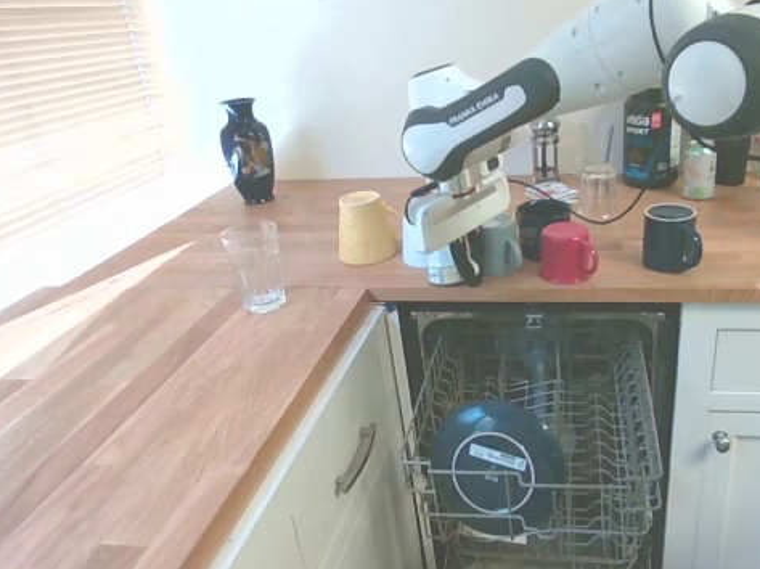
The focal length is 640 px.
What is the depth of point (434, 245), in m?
0.96
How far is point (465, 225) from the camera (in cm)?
100.1
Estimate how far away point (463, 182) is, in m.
0.95
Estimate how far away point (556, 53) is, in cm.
68.6
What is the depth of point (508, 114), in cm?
72.4
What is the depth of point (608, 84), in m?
0.68
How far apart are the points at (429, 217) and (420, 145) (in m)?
0.16
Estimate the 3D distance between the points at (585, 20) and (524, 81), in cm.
8.8
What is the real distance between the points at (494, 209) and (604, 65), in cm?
41.3
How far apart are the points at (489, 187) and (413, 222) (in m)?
0.16
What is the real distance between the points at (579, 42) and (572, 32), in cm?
1.5
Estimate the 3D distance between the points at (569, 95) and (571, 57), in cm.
4.0
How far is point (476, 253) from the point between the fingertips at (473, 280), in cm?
5.0
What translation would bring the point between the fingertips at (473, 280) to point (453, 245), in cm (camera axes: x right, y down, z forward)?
-3.1, -5.8, -4.6
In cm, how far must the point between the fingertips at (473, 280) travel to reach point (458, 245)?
8.2
